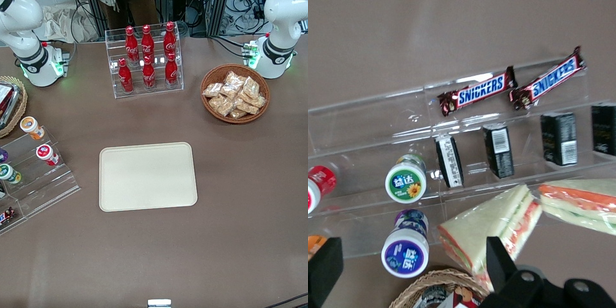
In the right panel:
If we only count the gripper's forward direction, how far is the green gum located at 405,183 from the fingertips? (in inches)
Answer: ~7.0 inches
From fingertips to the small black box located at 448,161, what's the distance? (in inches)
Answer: ~8.1 inches
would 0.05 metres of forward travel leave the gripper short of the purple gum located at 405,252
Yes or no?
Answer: yes
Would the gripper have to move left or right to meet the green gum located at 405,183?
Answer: left
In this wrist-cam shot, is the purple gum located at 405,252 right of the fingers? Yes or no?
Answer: no
